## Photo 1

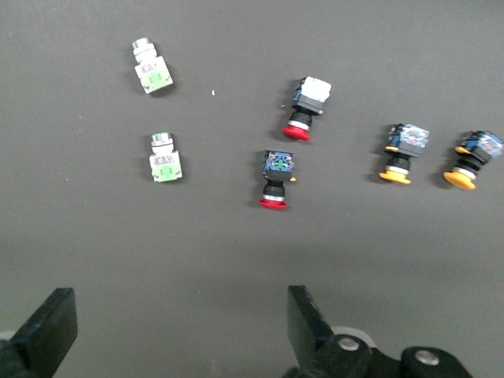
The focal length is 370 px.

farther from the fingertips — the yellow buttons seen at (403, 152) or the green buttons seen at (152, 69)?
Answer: yellow buttons
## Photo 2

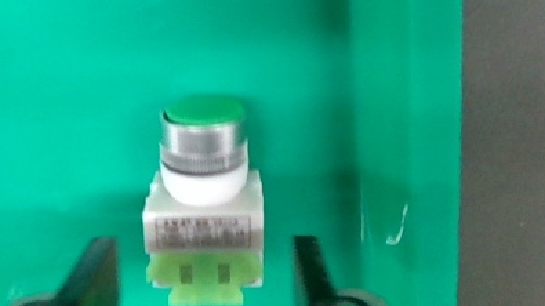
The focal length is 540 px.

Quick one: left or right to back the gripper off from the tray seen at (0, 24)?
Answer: right
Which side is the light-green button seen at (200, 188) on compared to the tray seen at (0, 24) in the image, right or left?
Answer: right
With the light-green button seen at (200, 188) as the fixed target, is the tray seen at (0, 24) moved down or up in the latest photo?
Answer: down
